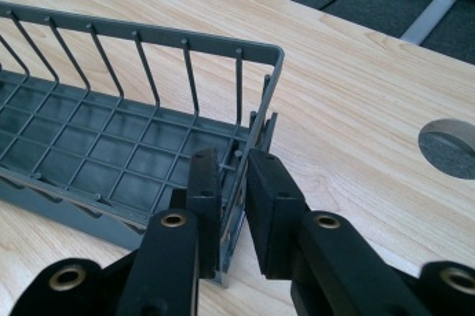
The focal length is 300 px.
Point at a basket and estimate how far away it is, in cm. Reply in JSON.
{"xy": [50, 127], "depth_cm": 22.2}
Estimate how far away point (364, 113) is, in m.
0.230
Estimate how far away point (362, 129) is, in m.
0.223
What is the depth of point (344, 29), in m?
0.275
